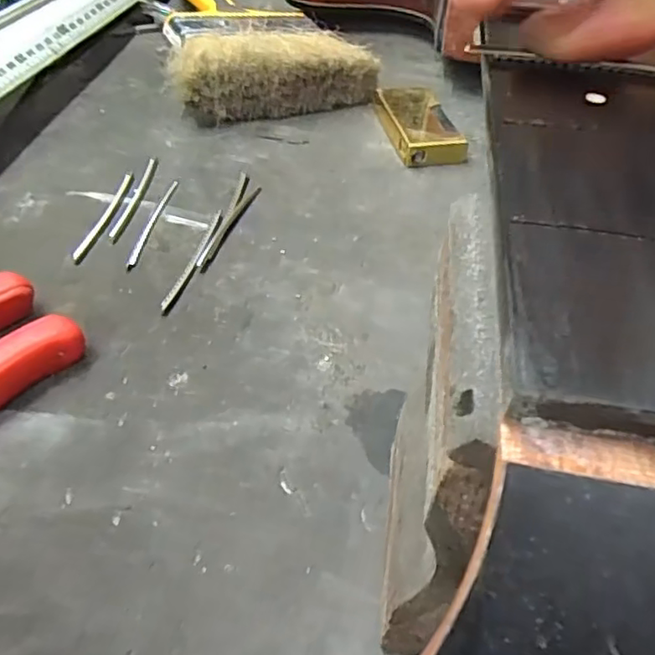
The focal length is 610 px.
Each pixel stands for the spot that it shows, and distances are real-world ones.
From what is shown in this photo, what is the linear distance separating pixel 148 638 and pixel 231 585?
0.081 feet

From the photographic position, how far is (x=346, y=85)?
36.7 cm

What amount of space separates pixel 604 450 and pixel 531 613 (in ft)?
0.07

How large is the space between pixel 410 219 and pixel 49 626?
222 millimetres

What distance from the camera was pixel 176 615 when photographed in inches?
6.46

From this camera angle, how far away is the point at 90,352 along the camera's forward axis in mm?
230

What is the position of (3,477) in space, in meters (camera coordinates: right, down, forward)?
(-0.101, 0.047, 0.191)

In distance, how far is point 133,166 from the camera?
0.32 meters

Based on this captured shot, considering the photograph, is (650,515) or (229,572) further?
(229,572)

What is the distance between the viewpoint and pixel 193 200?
0.987 feet

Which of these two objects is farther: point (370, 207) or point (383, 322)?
point (370, 207)

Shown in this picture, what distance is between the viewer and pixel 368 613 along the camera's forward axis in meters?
0.17

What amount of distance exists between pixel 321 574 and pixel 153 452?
6.8 cm

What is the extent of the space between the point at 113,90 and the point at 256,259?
0.18 meters

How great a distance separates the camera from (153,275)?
10.30 inches

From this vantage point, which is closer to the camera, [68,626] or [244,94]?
[68,626]

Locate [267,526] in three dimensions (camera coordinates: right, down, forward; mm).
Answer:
(-18, 60, 185)

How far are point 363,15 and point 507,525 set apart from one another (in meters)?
0.46

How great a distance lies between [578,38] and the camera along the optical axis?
5.30 inches

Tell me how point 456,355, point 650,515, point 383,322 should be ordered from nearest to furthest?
point 650,515
point 456,355
point 383,322

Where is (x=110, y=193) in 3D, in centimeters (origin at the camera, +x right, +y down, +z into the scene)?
(-10.7, -6.6, 30.2)

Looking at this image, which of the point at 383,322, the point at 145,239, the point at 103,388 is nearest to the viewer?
the point at 103,388

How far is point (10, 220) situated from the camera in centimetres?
28.3
